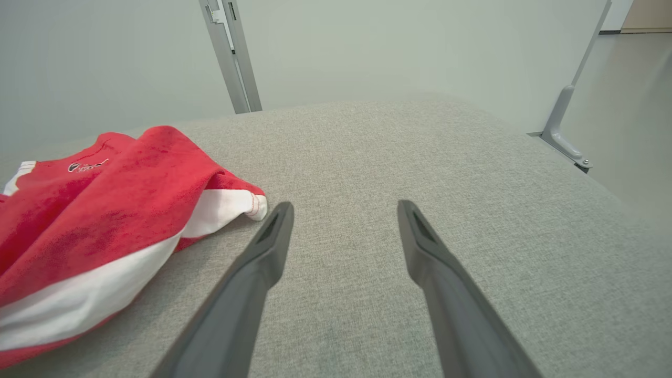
- lens-to-point at <87, 234> distance: 13.7 cm
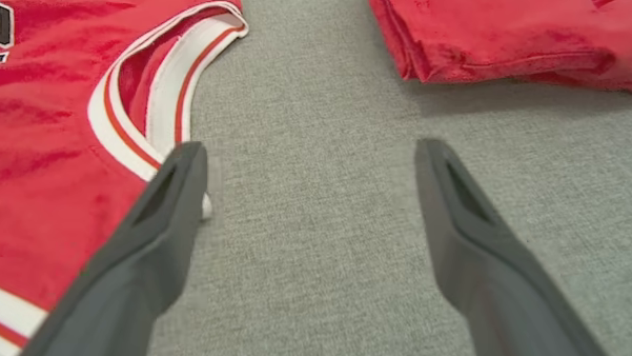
- lens-to-point at <553, 68> distance: 24.0 cm
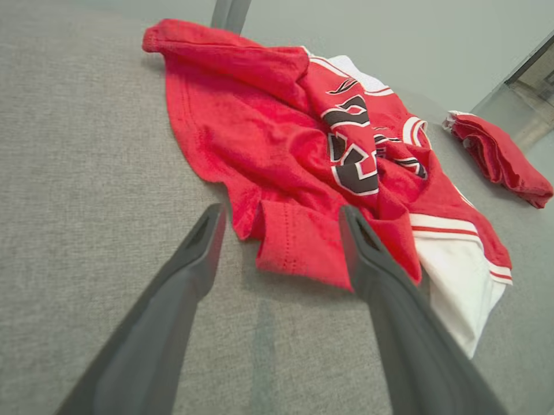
- lens-to-point at <307, 181> distance: 19.2 cm
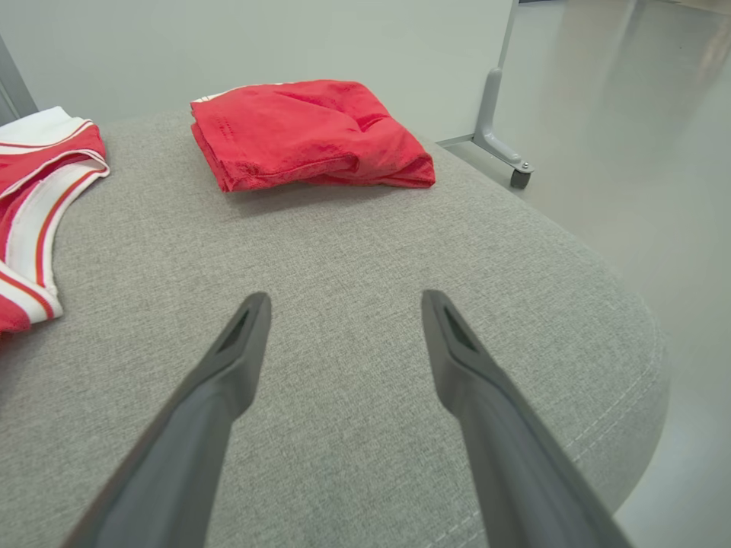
- lens-to-point at <397, 477> distance: 15.2 cm
